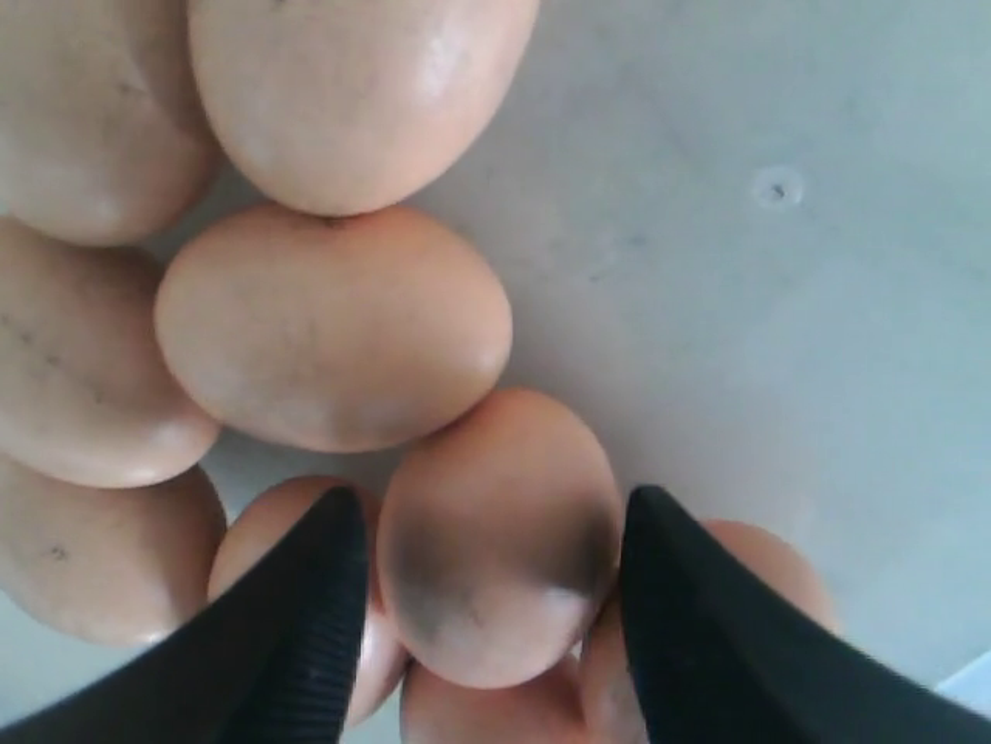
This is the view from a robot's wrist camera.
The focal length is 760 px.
**Question:** how far left-right is the brown egg located at x=342, y=334 relative to the hand
I need it in cm. A rough figure will do. Positive means right.
**Answer:** -2

